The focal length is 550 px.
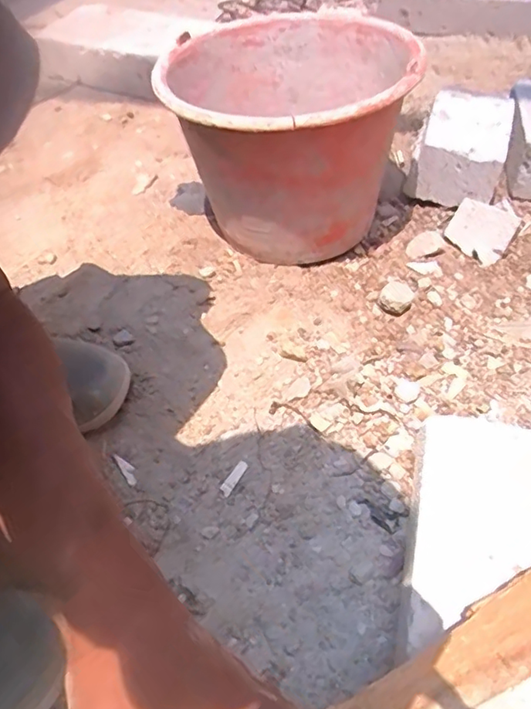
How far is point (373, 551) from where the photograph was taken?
0.451 metres

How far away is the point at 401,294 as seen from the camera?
0.616 meters

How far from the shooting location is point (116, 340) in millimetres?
594

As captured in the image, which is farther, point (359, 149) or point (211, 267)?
point (211, 267)

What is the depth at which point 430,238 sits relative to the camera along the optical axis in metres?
0.666

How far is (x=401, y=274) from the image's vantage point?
64.6cm

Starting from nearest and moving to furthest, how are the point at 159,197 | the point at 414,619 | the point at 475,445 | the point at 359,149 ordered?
1. the point at 414,619
2. the point at 475,445
3. the point at 359,149
4. the point at 159,197

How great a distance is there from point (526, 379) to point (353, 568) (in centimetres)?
26.3

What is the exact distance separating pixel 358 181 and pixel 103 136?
0.490m

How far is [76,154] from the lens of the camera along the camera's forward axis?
2.772ft

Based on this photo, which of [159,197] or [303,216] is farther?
[159,197]

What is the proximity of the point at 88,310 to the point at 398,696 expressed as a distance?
49.8 cm

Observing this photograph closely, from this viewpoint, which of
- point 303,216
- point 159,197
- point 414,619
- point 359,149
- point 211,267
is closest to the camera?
point 414,619

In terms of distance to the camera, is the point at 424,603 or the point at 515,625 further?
the point at 424,603

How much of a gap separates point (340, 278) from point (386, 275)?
0.176 ft

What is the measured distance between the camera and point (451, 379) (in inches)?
21.67

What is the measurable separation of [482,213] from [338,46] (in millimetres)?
264

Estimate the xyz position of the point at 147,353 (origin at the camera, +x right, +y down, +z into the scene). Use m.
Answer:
(-0.124, -0.001, 0.580)

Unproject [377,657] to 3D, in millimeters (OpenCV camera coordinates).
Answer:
(81, 221, 398)

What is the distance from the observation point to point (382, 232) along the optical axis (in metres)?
0.688

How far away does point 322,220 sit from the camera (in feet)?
1.963

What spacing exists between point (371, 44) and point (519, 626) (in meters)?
0.598

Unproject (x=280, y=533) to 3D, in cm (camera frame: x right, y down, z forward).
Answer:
(1.3, 15.2, 46.8)
